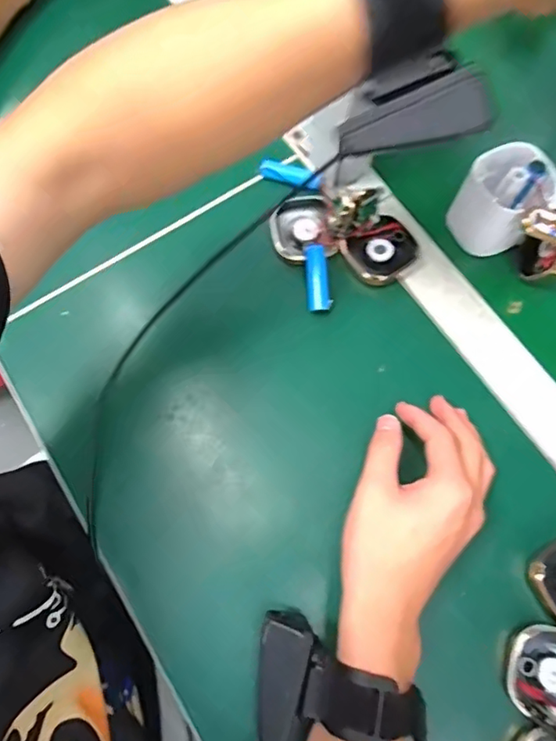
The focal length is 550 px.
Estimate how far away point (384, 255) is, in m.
0.415
